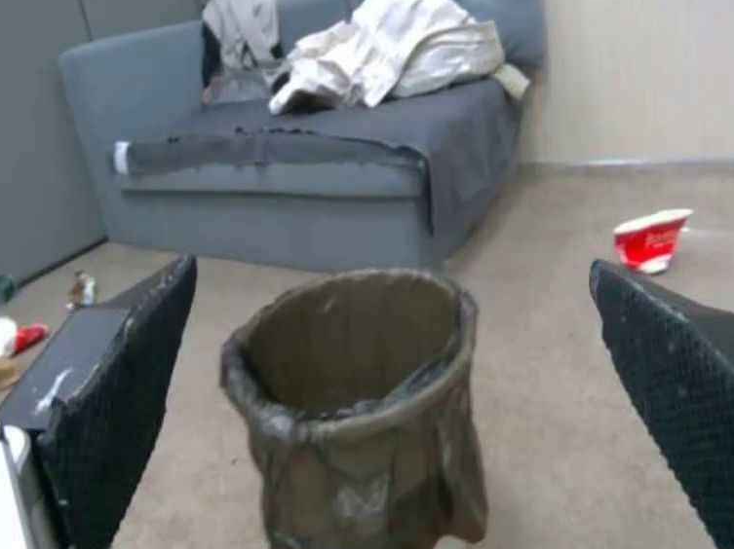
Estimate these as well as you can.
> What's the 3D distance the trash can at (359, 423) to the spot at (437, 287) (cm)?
Around 19.8 cm.
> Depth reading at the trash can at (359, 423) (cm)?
Around 37.3 cm.
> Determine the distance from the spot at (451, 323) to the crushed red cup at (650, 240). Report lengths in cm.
Around 67.2 cm.
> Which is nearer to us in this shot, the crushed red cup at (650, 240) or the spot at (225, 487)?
The spot at (225, 487).
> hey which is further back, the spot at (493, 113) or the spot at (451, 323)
The spot at (493, 113).
